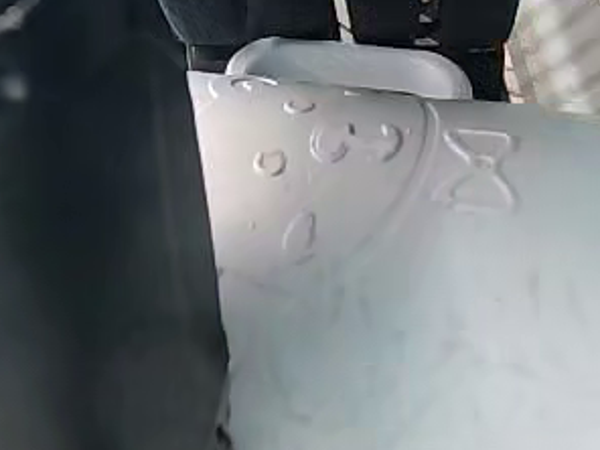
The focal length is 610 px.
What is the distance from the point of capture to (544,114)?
86mm

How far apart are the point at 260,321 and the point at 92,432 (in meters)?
0.03

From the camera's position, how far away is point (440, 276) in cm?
7.7

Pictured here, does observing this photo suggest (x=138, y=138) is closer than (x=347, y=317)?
Yes

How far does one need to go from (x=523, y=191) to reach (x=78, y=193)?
5.5cm

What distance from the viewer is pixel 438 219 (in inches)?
3.11

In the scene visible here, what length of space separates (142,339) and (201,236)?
0.01 metres

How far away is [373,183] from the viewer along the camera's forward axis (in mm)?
82

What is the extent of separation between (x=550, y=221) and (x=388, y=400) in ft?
0.10

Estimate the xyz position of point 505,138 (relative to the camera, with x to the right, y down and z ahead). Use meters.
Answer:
(0.029, -0.012, 0.082)

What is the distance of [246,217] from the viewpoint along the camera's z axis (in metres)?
0.08

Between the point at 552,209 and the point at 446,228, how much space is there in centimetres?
1.4

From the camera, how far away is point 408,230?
0.259ft

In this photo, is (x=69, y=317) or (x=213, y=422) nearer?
(x=69, y=317)

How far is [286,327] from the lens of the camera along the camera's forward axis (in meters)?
0.08

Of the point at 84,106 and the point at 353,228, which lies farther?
the point at 353,228

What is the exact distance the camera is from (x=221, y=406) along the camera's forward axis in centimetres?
7.4

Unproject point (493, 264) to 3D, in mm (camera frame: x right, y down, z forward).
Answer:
(24, 5, 77)

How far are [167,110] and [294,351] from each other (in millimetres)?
36

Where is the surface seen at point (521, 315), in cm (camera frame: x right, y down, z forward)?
(2.7, 1.1, 7.5)

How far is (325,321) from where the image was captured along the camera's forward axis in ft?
0.26
